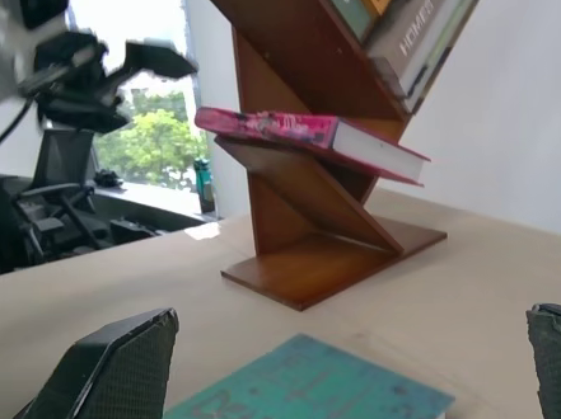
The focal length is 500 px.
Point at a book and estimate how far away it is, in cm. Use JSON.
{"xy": [309, 133], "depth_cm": 45.8}
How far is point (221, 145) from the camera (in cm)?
60.3
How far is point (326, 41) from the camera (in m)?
0.53
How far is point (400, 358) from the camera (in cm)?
44.3
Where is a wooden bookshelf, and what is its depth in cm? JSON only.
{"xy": [326, 238], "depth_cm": 71.2}
